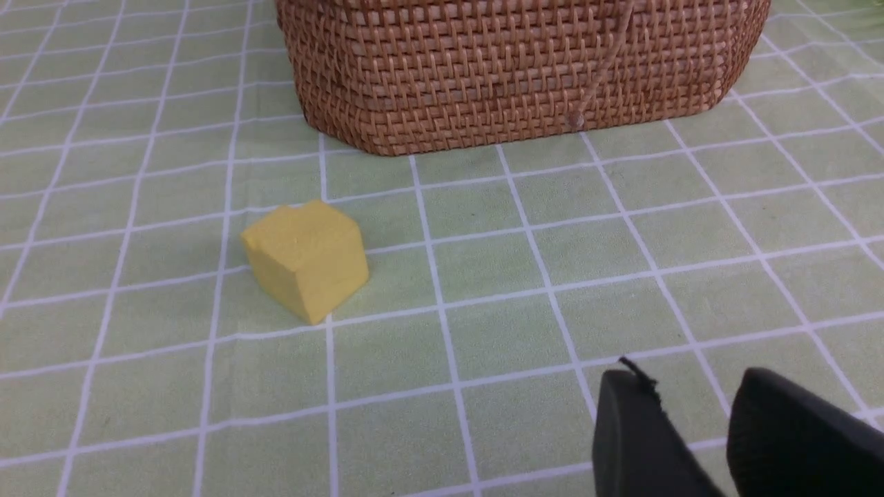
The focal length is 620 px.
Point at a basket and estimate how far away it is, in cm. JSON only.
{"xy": [518, 69], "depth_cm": 31.1}
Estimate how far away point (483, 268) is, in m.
0.280
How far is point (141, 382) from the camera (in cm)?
24.8
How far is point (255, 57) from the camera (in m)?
0.417
